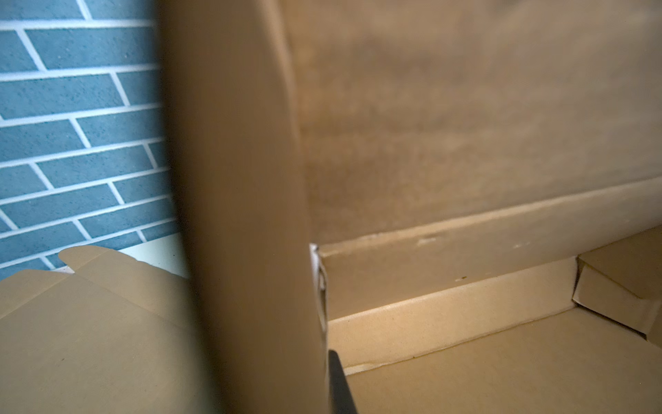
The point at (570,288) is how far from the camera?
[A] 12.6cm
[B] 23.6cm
B
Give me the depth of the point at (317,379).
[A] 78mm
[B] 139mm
A
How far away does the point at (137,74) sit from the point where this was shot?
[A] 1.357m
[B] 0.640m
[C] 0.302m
C
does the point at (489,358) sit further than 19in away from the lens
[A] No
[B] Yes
A
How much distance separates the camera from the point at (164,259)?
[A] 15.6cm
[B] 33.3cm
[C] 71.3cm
B
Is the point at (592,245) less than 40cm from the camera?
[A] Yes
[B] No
A
